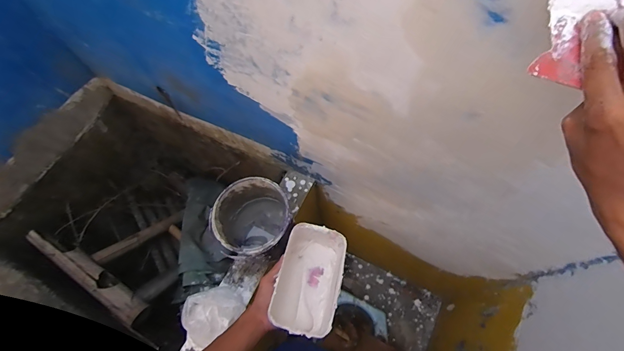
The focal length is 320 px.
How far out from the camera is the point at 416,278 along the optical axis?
5.129 ft

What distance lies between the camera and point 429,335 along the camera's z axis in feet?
4.801

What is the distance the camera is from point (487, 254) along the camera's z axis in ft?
2.773

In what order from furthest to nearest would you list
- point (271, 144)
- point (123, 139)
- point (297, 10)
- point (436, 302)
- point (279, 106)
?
point (436, 302)
point (123, 139)
point (271, 144)
point (279, 106)
point (297, 10)

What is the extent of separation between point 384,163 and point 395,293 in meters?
1.060

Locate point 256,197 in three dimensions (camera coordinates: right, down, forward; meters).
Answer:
(-0.153, 0.059, 0.875)

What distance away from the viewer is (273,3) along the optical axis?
1.515ft

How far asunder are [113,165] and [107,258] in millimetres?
416

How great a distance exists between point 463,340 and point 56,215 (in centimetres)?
154.2

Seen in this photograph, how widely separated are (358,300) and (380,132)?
3.820 feet

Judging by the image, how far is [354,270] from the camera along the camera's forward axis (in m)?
1.585

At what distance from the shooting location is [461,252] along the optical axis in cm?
90.4

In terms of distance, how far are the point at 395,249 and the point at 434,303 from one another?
30.8cm

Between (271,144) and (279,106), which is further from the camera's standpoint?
(271,144)

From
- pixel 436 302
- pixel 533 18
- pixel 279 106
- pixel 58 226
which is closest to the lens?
pixel 533 18

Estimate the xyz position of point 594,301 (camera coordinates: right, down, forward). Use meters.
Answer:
(0.536, 0.239, 0.601)

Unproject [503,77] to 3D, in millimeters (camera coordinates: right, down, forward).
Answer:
(225, -115, 373)

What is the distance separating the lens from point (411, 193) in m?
0.755

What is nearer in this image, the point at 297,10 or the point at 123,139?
the point at 297,10

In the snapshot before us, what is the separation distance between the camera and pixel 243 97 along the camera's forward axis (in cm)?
77.0

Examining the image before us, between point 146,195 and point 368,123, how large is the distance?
4.061 ft

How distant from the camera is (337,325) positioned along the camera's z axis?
58.94 inches

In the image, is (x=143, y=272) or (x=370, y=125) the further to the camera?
(x=143, y=272)
